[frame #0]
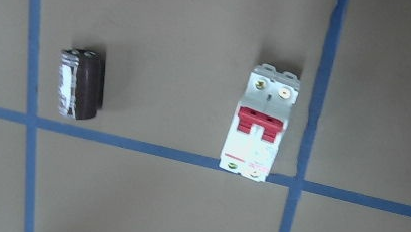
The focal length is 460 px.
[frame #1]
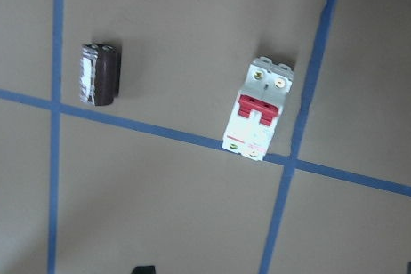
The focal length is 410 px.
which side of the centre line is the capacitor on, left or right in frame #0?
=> Left
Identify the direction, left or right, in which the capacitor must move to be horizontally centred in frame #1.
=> Right
